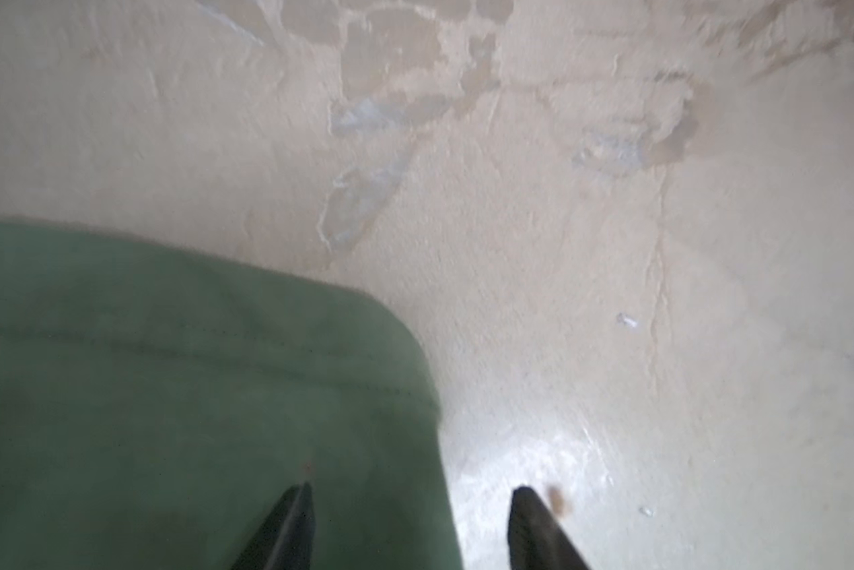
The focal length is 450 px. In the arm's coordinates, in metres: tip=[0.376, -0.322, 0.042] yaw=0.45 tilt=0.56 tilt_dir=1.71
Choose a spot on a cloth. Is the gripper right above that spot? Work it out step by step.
Cloth: at (64, 405)
Spot straight below the gripper: (387, 468)
Offset right in the image ≈ -0.074 m
Offset up in the image ≈ 0.020 m
Image right, in the arm's axes = (cos(yaw), sin(yaw)) = (cos(0.45), sin(0.45)) = (0.900, 0.435)
Image up, in the arm's axes = (-sin(yaw), cos(yaw)) = (-0.435, 0.900)
Move = offset right × image right + offset up × image up = -0.074 × (0.900, 0.435) + 0.020 × (-0.435, 0.900) = (-0.075, -0.014) m
Goal = tip + move = (0.376, -0.322) + (-0.075, -0.014) = (0.301, -0.336) m
Distance to move = √((-0.075)² + (-0.014)²) = 0.076 m
Lined up (within 0.02 m)? 0.076 ≥ 0.02, so no
